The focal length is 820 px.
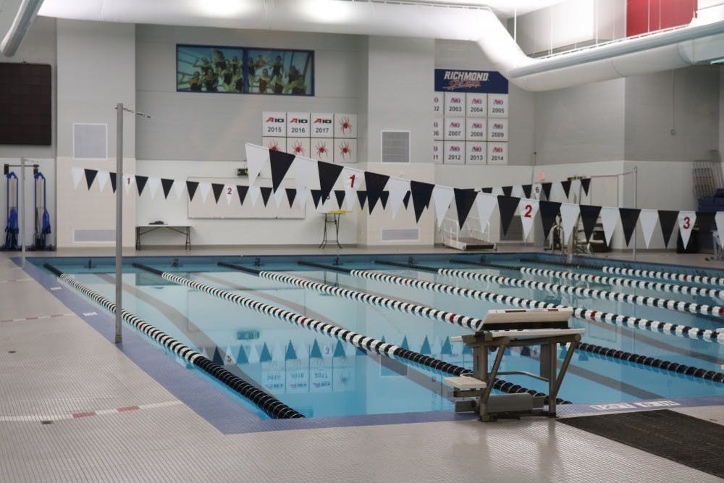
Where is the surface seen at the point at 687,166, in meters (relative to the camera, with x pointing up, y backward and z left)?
(1.52, -16.53, -6.59)

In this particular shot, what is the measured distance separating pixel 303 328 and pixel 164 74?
10144 mm

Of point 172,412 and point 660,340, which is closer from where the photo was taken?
point 172,412

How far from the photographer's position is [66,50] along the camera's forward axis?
50.4ft

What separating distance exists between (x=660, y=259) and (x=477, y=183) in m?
5.28

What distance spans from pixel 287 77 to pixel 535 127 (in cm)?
586

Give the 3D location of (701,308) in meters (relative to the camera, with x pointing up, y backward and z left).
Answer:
(-0.76, -9.27, -3.85)

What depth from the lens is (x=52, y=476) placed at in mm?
2934

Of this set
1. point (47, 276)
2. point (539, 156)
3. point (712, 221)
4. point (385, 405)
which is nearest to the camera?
point (385, 405)

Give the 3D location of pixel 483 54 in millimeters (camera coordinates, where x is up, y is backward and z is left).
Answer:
(3871, -16922, -2528)

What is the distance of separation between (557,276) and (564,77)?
12.6 ft

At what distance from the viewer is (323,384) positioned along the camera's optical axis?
19.0ft

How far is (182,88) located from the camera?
1667 cm

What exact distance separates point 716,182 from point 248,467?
15548mm

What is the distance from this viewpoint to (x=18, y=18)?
38.3ft

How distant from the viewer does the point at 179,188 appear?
1585 cm

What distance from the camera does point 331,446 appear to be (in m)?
3.40

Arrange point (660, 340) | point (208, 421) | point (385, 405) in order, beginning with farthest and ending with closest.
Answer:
point (660, 340) → point (385, 405) → point (208, 421)

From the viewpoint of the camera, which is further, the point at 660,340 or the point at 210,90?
the point at 210,90

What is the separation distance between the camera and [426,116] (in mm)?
17406

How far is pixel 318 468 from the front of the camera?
3.09m

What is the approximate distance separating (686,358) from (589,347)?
2.55ft

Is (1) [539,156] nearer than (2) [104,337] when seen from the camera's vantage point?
No
